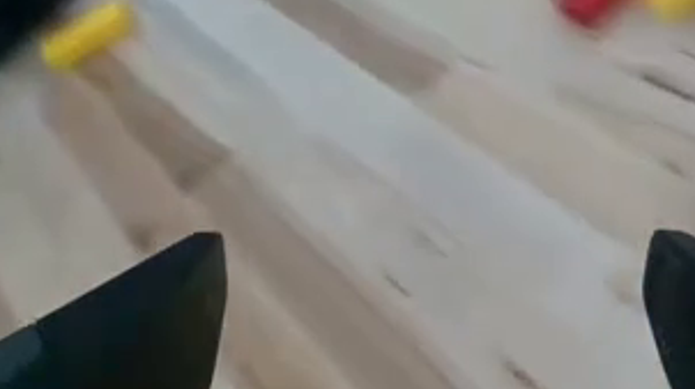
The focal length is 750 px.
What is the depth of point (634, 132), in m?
0.365
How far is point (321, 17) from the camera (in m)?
0.502
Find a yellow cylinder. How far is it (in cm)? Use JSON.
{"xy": [107, 21], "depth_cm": 58.1}
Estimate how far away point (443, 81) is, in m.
0.431
